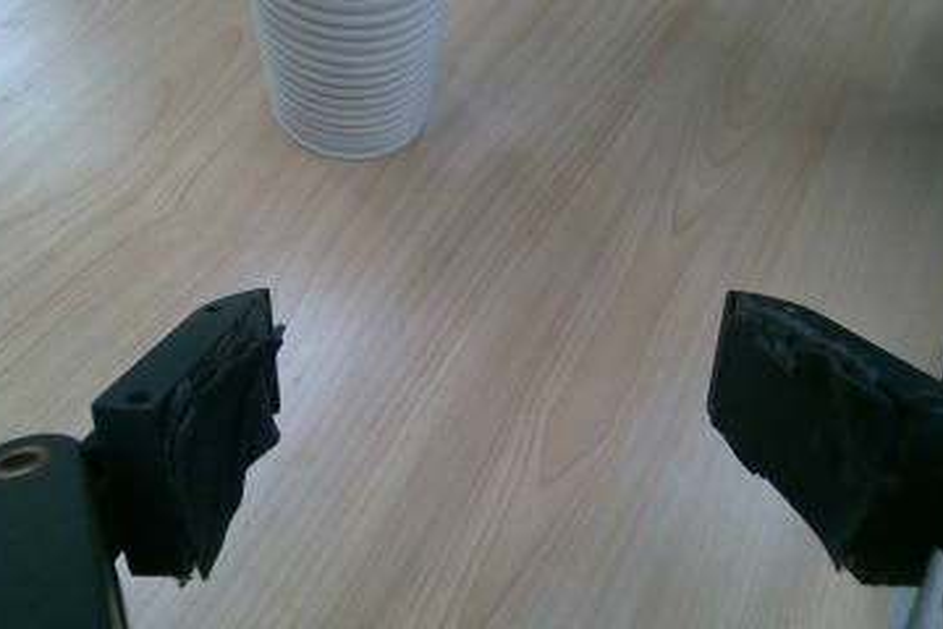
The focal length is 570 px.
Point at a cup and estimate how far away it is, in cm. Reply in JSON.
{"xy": [349, 51], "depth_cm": 19.3}
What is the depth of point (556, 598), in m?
0.189
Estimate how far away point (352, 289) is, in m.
0.223
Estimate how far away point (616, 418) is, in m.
0.216
